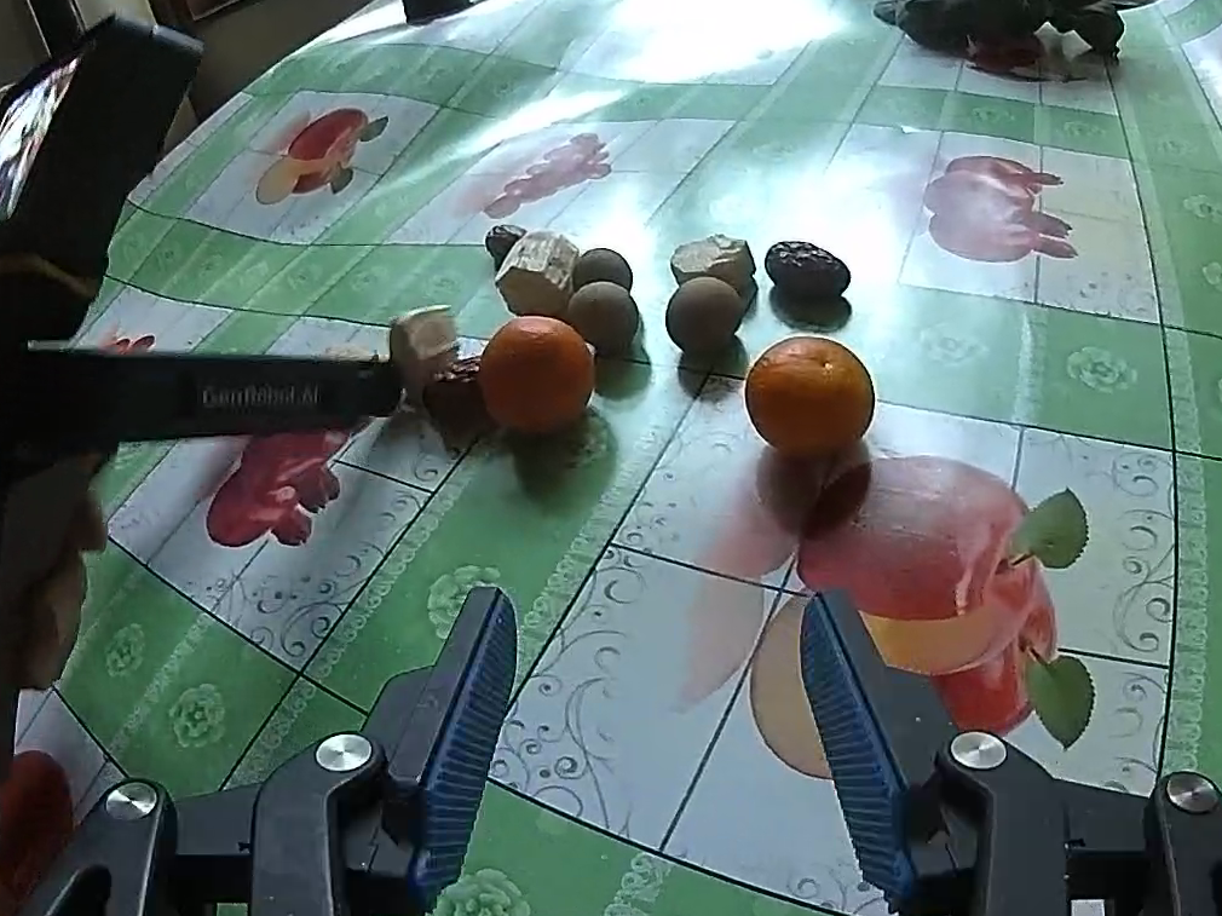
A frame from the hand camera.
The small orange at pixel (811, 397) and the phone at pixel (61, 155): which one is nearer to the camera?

The phone is the nearer one.

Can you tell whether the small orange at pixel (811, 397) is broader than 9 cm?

no

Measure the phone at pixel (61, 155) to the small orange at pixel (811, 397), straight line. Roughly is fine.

I get 0.18 m.

